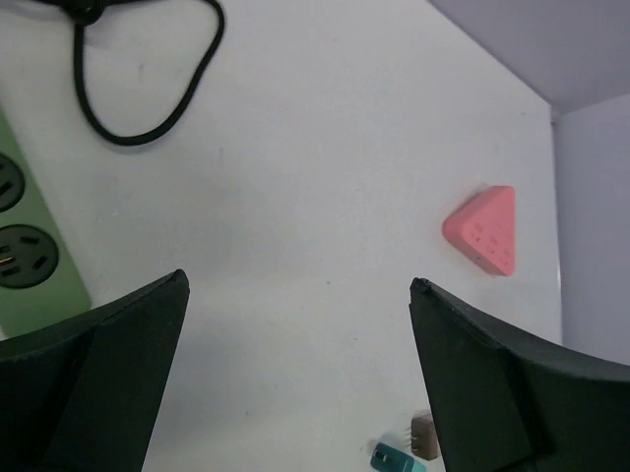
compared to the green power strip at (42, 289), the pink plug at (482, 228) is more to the right in this shot.
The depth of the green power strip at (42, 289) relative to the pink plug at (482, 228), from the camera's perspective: closer.
